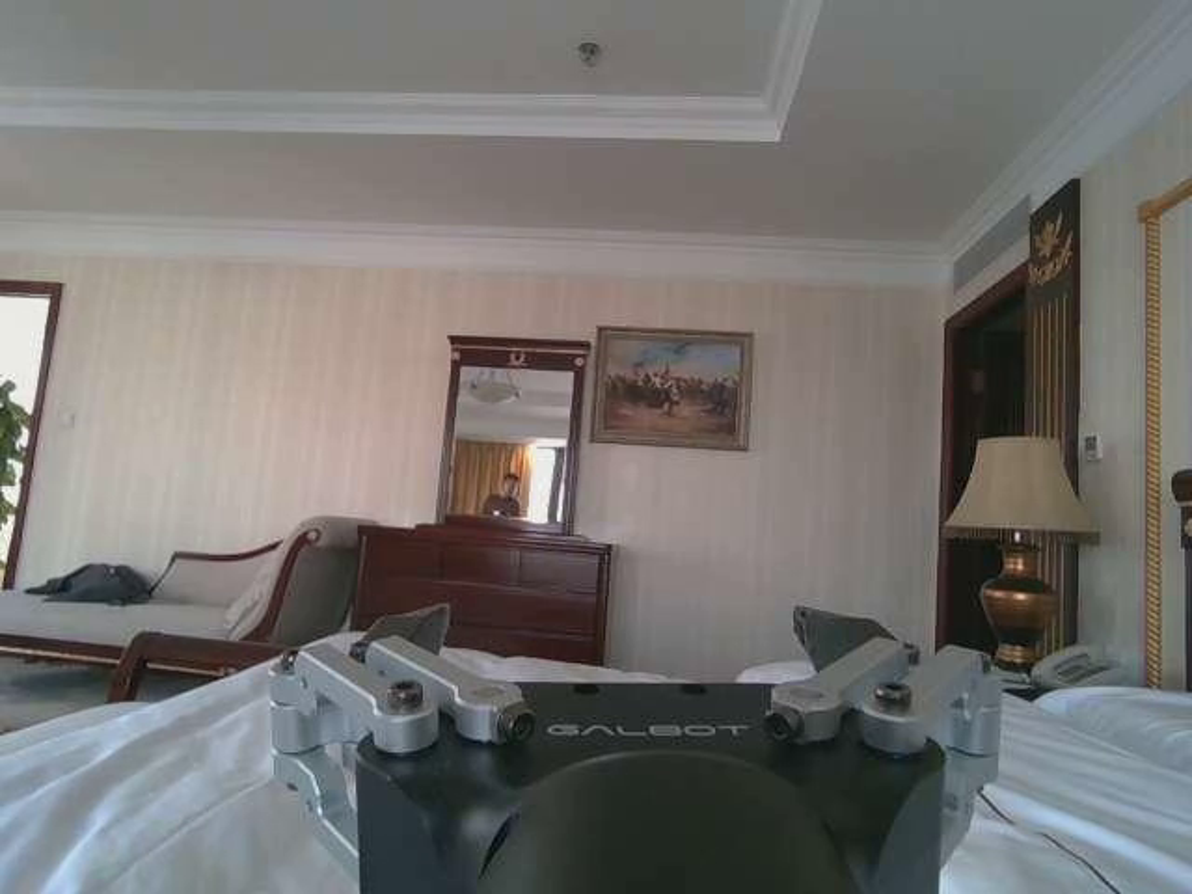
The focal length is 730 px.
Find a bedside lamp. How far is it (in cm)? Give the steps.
Location: (1019, 492)
Opposite edges: (985, 440), (1053, 615)
Size in pixels = sqrt((1053 - 985)^2 + (615 - 440)^2) = 188 px
Physical size ≈ 57.5 cm
Distance from the camera = focal length * physical size / size in pixels = 730 * 57.5 / 188 = 223.3 cm
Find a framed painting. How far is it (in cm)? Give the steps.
Location: (673, 386)
Opposite edges: (595, 385), (750, 392)
Size in pixels = sqrt((750 - 595)^2 + (392 - 385)^2) = 155 px
Physical size ≈ 79.8 cm
Distance from the camera = focal length * physical size / size in pixels = 730 * 79.8 / 155 = 375.8 cm
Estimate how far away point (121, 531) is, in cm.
395.6
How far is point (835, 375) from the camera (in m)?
3.73
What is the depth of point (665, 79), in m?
2.73
